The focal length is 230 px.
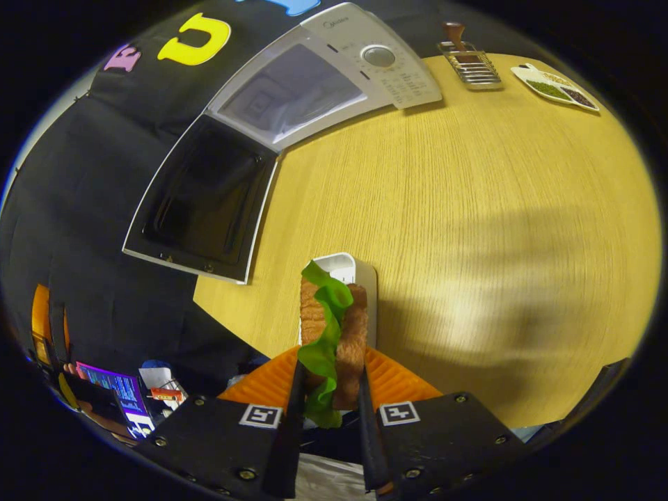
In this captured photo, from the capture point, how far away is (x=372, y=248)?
0.25 metres

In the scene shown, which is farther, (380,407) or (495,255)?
(495,255)

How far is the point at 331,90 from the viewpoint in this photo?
31.9 centimetres

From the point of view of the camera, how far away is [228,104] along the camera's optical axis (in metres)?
0.32

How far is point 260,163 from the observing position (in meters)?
0.42

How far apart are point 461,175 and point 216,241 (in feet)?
1.23

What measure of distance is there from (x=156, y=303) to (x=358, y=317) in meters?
1.21

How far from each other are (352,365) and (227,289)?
40.8 cm

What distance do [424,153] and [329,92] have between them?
24.4 centimetres

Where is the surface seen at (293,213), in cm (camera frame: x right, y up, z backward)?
(-6.7, 7.1, -36.5)

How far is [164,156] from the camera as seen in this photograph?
0.81 meters

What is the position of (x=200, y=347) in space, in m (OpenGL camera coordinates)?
(-0.692, -0.571, -0.910)

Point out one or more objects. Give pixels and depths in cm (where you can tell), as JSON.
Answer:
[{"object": "metal rack", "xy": [471, 64]}, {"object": "wooden table", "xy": [493, 229], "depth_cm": 17.3}, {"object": "microwave", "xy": [326, 76]}, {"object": "small white tray", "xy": [346, 267]}]

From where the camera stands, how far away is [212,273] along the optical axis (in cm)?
32.9

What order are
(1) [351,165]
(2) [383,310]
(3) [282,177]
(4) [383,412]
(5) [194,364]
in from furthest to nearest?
(5) [194,364] → (3) [282,177] → (1) [351,165] → (2) [383,310] → (4) [383,412]

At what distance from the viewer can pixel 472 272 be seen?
176 millimetres

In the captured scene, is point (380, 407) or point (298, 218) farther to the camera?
point (298, 218)

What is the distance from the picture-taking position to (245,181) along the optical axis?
39.2cm
